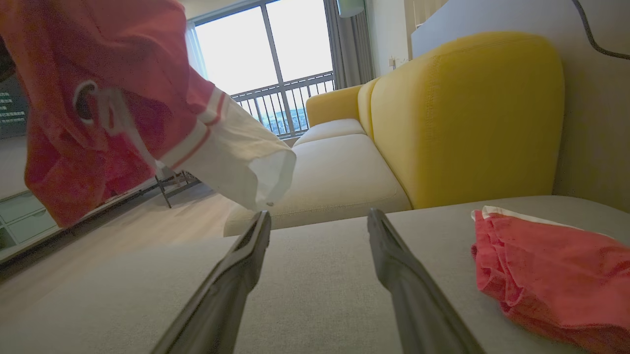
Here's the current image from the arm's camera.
The range from the camera to the spot at pixel (588, 129) is three hundred eighty-one millimetres.
Taking depth into account, the spot at pixel (163, 225) and the spot at pixel (588, 129) are one thousand nine hundred thirty-eight millimetres apart.
Looking at the spot at pixel (543, 202) and the spot at pixel (195, 223), what sits nearer the lens is the spot at pixel (543, 202).
The z-distance from the camera to the spot at pixel (553, 150) is four hundred twenty-eight millimetres.
The picture puts the spot at pixel (163, 225) at a depth of one thousand five hundred ninety millimetres.
The distance between the camera and the spot at pixel (444, 117) comes out to four hundred eighty-one millimetres.
